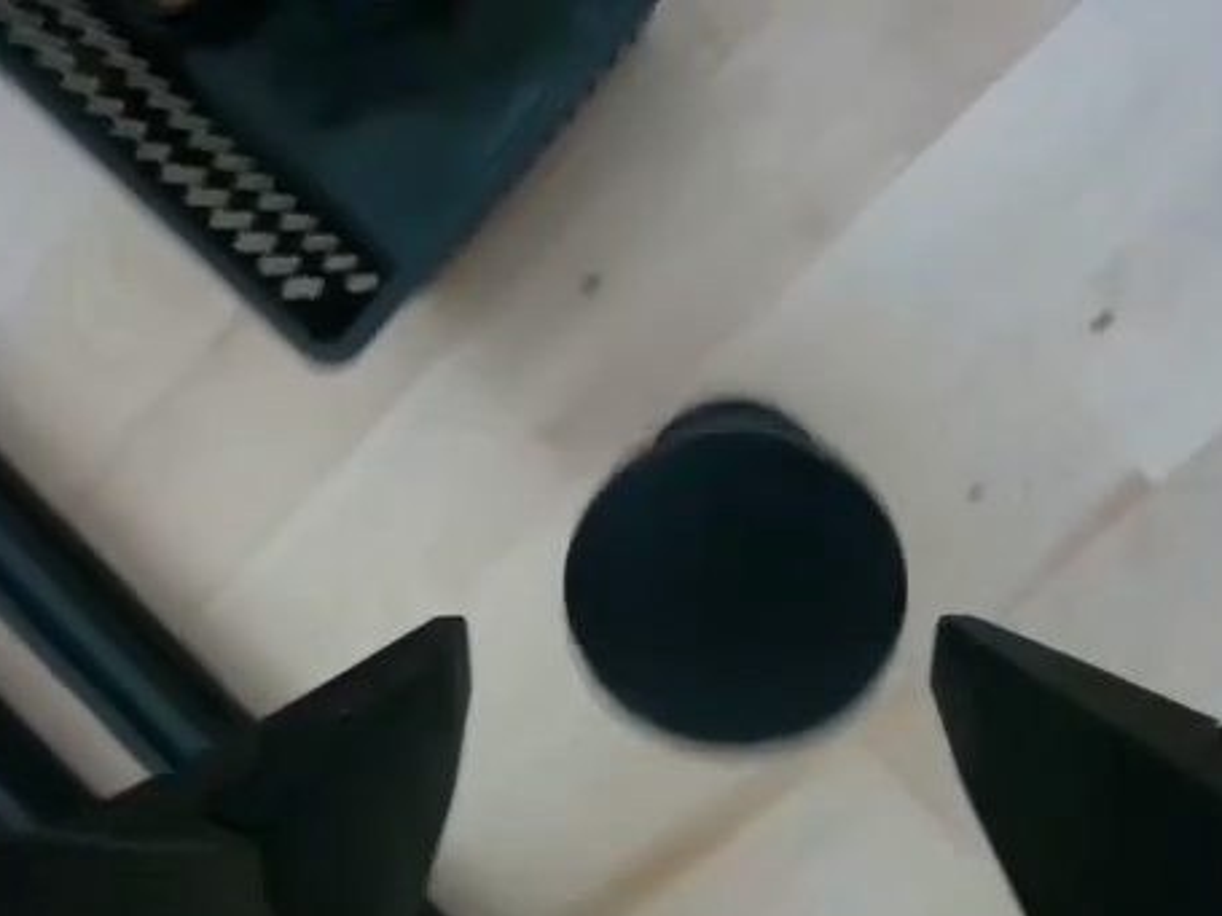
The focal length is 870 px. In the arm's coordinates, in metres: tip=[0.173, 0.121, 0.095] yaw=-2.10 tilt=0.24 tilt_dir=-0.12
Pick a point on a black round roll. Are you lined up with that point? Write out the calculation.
Black round roll: pixel (737, 570)
Where the gripper would land: (696, 644)
Offset right in the picture ≈ 0.006 m
Offset up in the picture ≈ 0.010 m
Picture right, in the arm's axes = (cos(yaw), sin(yaw)) = (cos(-2.10), sin(-2.10)) = (-0.505, -0.863)
Picture up, in the arm's axes = (-sin(yaw), cos(yaw)) = (0.863, -0.505)
Move = offset right × picture right + offset up × picture up = 0.006 × (-0.505, -0.863) + 0.010 × (0.863, -0.505) = (0.006, -0.010) m
Target = tip + move = (0.173, 0.121) + (0.006, -0.010) = (0.179, 0.111) m
Distance to move = √(0.006² + (-0.010)²) = 0.012 m
Lined up (within 0.02 m)? 0.012 < 0.02, so yes
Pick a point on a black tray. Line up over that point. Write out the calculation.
Black tray: pixel (288, 135)
Where the gripper would land: (696, 644)
Offset right in the picture ≈ -0.097 m
Offset up in the picture ≈ 0.091 m
Picture right, in the arm's axes = (cos(yaw), sin(yaw)) = (cos(-2.10), sin(-2.10)) = (-0.505, -0.863)
Picture up, in the arm's axes = (-sin(yaw), cos(yaw)) = (0.863, -0.505)
Move = offset right × picture right + offset up × picture up = -0.097 × (-0.505, -0.863) + 0.091 × (0.863, -0.505) = (0.128, 0.038) m
Target = tip + move = (0.173, 0.121) + (0.128, 0.038) = (0.301, 0.159) m
Distance to move = √(0.128² + 0.038²) = 0.134 m
Lined up before moving (within 0.02 m)? 0.134 ≥ 0.02, so no
